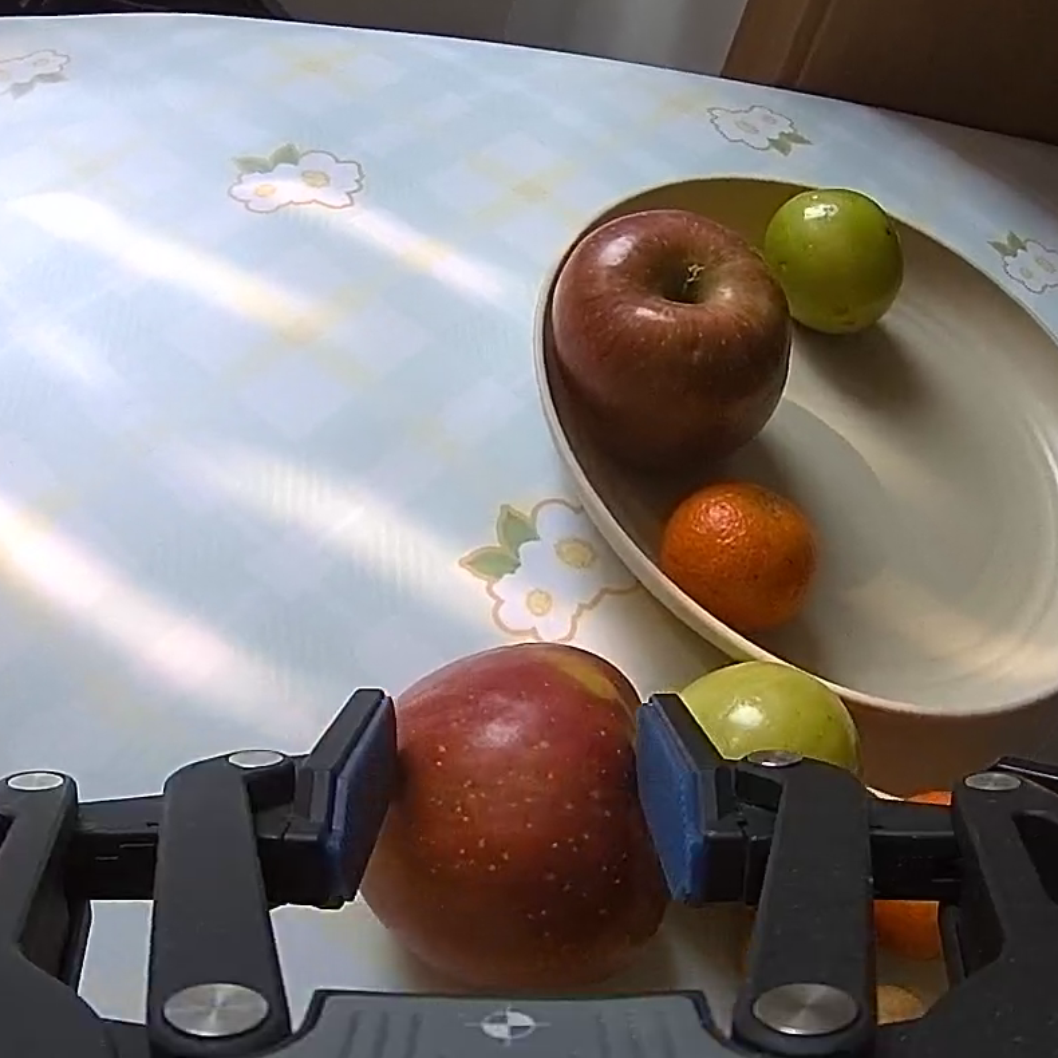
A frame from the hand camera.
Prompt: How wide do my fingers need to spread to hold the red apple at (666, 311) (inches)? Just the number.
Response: 2.2

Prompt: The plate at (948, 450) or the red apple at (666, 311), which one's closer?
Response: red apple

